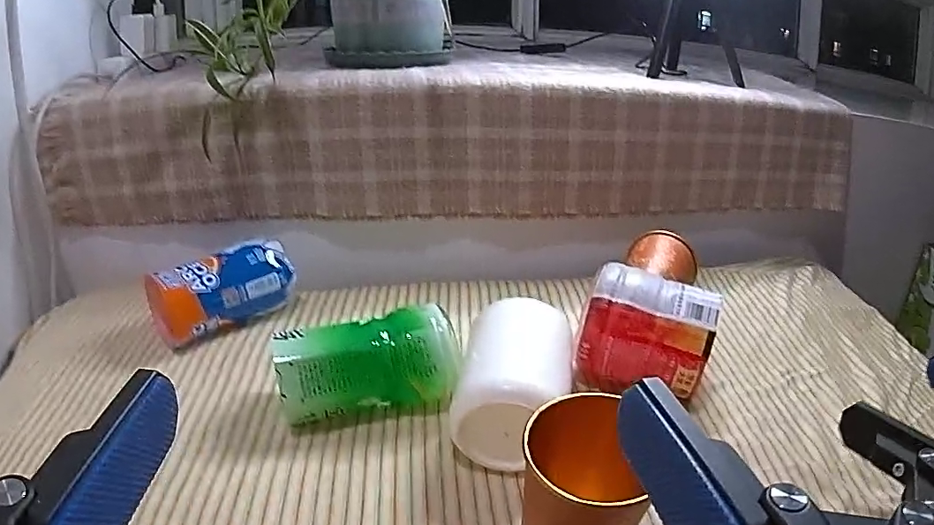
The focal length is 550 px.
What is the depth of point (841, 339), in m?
0.37
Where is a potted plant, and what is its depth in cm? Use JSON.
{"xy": [385, 8], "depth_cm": 53.0}
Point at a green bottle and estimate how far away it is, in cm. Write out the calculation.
Pixel: (364, 364)
Endpoints: (275, 378), (460, 350)
Size in the image = sqrt((460 - 275)**2 + (378 - 350)**2) = 187 px
Actual size ~ 11.8 cm
Depth = focal length * actual size / size in the image = 550 * 11.8 / 187 = 34.7 cm
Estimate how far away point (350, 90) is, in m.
0.47
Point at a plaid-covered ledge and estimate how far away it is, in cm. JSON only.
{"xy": [442, 145], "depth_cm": 48.9}
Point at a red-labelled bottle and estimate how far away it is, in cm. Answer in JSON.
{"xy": [651, 331], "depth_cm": 32.7}
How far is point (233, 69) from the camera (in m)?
0.43
